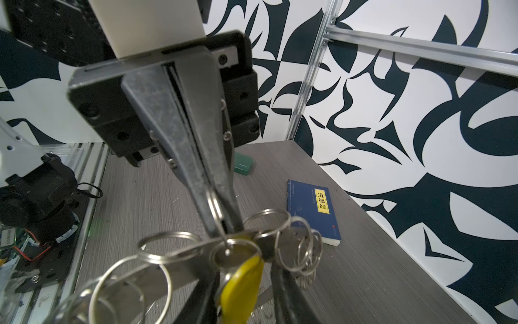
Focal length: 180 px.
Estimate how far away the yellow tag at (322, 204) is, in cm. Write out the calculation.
Actual span: about 7.6 cm
Edges: (319, 189), (324, 213)
Apparent span = sqrt((324 - 319)^2 + (213 - 189)^2) = 25 px
Depth = focal length * actual span / apparent span = 180 * 7.6 / 25 = 54.7 cm
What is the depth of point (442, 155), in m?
0.425
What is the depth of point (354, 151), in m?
0.615
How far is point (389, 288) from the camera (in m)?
0.391
